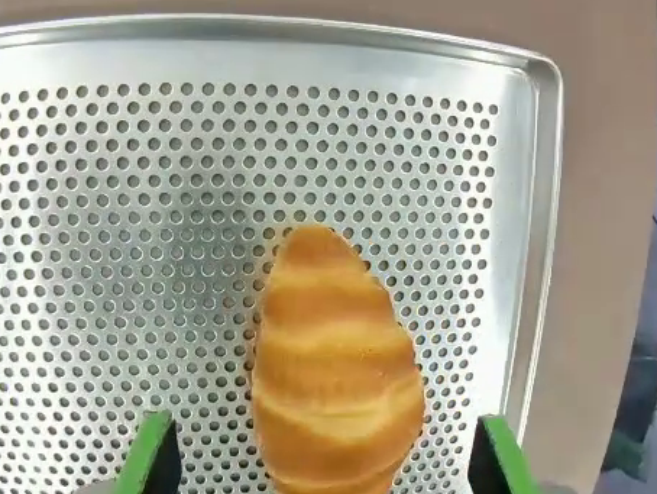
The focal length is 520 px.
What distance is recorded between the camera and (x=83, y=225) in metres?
0.187

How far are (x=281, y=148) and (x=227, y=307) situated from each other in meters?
0.067

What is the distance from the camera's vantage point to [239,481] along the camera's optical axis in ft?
0.728

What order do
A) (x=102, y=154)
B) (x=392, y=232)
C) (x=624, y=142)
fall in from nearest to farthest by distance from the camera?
(x=102, y=154) < (x=392, y=232) < (x=624, y=142)

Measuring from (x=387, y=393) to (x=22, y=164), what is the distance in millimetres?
164

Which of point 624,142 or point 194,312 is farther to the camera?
point 624,142

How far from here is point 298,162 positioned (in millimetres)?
202

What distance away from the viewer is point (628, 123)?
241 mm

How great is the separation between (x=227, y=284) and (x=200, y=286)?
11 mm

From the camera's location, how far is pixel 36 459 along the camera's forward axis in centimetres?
19.7

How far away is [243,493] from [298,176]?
14.6 centimetres

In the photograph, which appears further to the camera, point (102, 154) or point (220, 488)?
point (220, 488)

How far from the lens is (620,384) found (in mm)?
273

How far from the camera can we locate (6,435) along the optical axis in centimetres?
19.1

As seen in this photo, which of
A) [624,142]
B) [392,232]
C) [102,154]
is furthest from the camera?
[624,142]

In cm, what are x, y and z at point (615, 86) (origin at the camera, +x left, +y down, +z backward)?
(-14.9, -8.5, -23.6)

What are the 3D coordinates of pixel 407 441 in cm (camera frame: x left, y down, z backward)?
(-3.0, 7.3, -18.8)

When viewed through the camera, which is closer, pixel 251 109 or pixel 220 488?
pixel 251 109

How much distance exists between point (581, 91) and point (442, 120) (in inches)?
3.22

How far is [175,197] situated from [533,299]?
0.166 m

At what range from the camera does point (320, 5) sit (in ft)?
0.643

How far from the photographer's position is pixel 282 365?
0.586ft

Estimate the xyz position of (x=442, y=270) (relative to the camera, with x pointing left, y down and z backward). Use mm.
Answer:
(-50, 10, -226)
